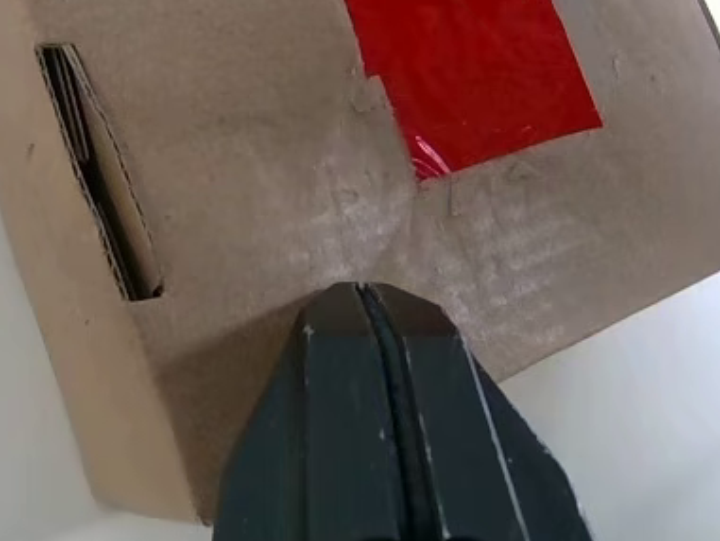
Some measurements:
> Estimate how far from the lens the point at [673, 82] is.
15.0 cm
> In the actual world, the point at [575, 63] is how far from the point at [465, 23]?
2.4 cm
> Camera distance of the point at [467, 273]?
11.3 cm
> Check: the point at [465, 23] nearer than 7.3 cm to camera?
no
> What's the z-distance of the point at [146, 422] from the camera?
9.2 cm
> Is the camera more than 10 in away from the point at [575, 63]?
no
